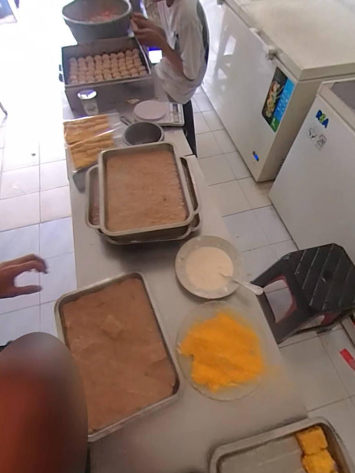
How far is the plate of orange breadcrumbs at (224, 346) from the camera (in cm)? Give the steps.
Edge pixels: (221, 301), (221, 400)
Actual size ≈ 24.8 cm
Size in the image = 400 − 301 = 99 px
Focal length ≈ 260 px
Distance from the camera = focal length × actual size / size in the image = 260 × 24.8 / 99 = 65.1 cm
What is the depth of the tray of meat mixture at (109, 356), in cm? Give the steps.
Edge pixels: (93, 286), (137, 415)
Actual size ≈ 34.7 cm
Size in the image = √((137 − 93)² + (415 − 286)²) = 136 px
Distance from the camera = focal length × actual size / size in the image = 260 × 34.7 / 136 = 66.3 cm
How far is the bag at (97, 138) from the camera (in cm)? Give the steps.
Edge pixels: (63, 138), (124, 127)
Actual size ≈ 24.4 cm
Size in the image = √((124 − 63)² + (138 − 127)²) = 62 px
Distance from the camera = focal length × actual size / size in the image = 260 × 24.4 / 62 = 102.3 cm
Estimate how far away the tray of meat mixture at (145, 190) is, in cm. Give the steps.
Edge pixels: (98, 189), (188, 190)
Actual size ≈ 27.7 cm
Size in the image = √((188 − 98)² + (190 − 189)²) = 90 px
Distance from the camera = focal length × actual size / size in the image = 260 × 27.7 / 90 = 80.0 cm
